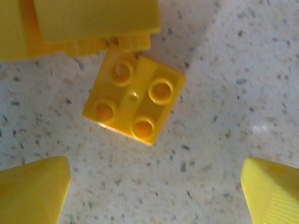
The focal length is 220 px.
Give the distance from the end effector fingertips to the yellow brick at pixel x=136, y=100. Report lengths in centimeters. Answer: about 3.2 cm
